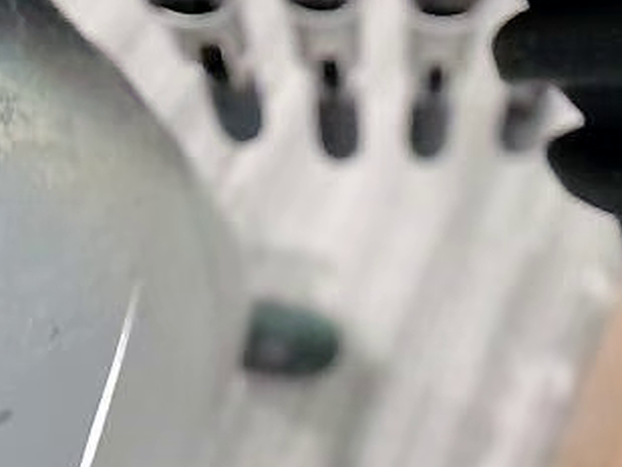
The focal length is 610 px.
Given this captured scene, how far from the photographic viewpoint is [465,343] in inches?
22.97

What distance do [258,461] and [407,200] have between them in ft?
0.932

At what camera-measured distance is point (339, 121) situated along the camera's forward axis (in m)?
0.198

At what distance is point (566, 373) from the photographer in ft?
1.951

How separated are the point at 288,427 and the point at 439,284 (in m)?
0.199

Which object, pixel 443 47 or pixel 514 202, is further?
pixel 514 202

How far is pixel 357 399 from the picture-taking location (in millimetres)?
555

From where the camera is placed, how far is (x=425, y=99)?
0.179m

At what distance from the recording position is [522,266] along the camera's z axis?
61.1 centimetres

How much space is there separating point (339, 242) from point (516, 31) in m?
0.509

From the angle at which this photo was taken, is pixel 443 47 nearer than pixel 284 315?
Yes

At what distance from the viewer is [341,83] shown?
0.183 m

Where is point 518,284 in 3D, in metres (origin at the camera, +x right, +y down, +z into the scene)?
(0.212, 0.052, 0.606)

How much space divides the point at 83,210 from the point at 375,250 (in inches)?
18.44

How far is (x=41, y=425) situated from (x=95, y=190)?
5.1cm

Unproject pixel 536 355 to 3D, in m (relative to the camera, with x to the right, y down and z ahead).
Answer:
(0.228, 0.122, 0.593)

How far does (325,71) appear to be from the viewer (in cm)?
17.6

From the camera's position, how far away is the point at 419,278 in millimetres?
590

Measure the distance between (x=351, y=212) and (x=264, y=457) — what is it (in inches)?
9.46

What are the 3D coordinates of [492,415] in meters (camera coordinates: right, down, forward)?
(0.177, 0.177, 0.572)

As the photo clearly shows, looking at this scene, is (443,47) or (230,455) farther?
(230,455)
